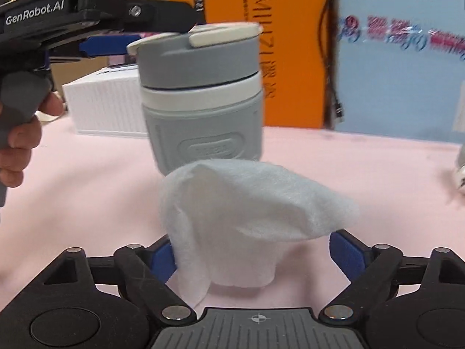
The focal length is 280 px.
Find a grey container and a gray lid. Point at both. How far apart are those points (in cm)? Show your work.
Grey container: pixel (200, 78), depth ≈ 13.9 cm
Gray lid: pixel (214, 54), depth ≈ 13.5 cm
Offset across the image ≈ 1.4 cm
Depth offset = 13.9 - 13.5 = 0.4 cm
Straight-line distance = √(offset across the image² + depth offset²) = √(1.4² + 0.4²) = 1.5 cm
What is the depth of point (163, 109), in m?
0.15
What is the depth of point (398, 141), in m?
0.34
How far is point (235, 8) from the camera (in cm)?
30.3
